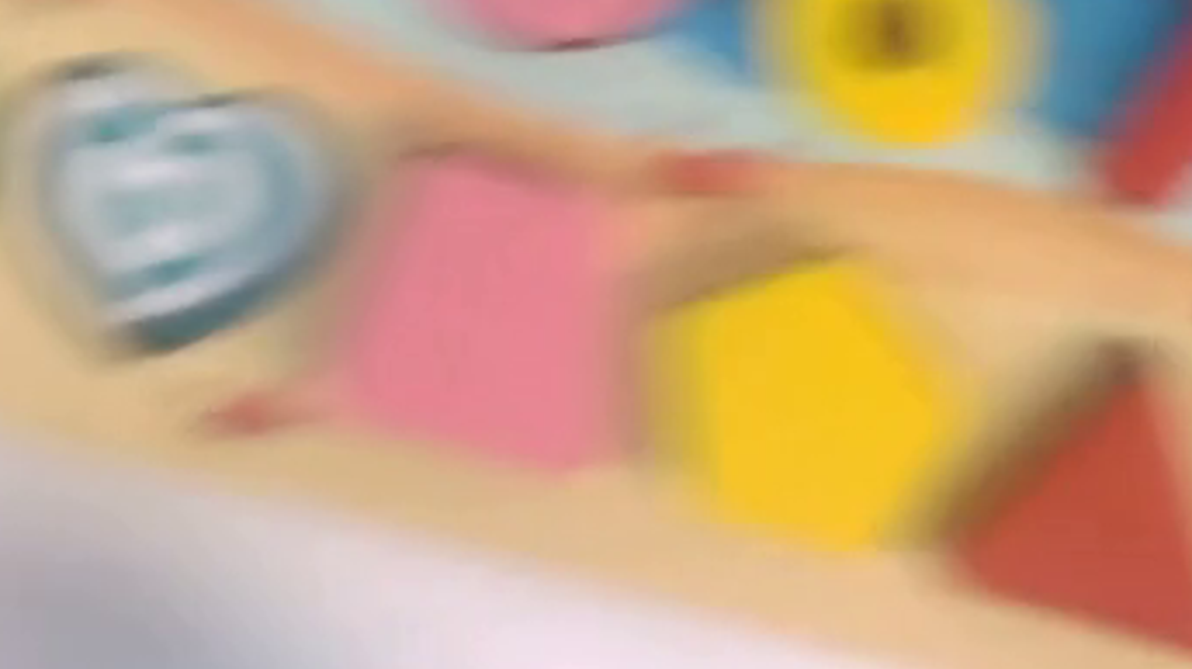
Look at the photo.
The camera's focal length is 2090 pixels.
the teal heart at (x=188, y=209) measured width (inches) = 1.4
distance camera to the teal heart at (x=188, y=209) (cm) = 25.7
